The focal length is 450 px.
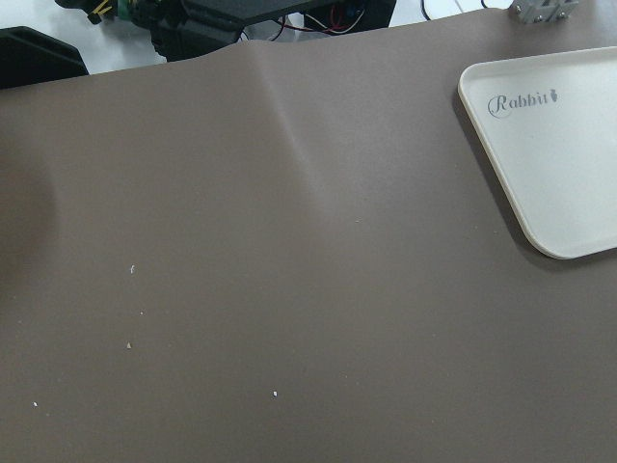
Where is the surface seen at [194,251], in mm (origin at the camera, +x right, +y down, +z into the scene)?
(-94, 14, 368)

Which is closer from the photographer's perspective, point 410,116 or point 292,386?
point 292,386

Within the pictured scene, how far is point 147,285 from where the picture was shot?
35.2cm

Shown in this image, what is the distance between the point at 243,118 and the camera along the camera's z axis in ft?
1.391

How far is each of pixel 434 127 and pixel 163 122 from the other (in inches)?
10.26

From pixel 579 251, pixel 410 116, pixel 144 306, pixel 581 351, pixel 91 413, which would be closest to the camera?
pixel 91 413

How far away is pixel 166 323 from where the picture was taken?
34.3 cm

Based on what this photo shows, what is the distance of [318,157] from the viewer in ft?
1.367

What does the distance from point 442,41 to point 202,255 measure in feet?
1.151

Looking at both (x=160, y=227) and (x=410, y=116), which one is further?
(x=410, y=116)

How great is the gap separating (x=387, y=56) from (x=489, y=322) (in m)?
0.289

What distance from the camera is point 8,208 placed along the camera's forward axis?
36.3 cm

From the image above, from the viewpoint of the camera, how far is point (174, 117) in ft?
1.364

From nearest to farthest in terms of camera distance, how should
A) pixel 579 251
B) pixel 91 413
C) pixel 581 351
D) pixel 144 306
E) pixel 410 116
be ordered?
pixel 91 413
pixel 144 306
pixel 581 351
pixel 579 251
pixel 410 116

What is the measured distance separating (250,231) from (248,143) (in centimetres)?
8.9

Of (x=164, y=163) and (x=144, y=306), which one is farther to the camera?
(x=164, y=163)

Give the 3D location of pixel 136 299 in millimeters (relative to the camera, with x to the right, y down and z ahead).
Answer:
(-133, 51, 347)

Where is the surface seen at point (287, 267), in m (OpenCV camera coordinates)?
(-0.018, 0.028, 0.371)

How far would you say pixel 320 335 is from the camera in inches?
13.88

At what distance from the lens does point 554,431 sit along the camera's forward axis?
0.344 m

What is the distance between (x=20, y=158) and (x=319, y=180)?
0.846 feet

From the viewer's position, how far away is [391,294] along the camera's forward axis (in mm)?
373

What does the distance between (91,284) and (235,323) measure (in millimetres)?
116
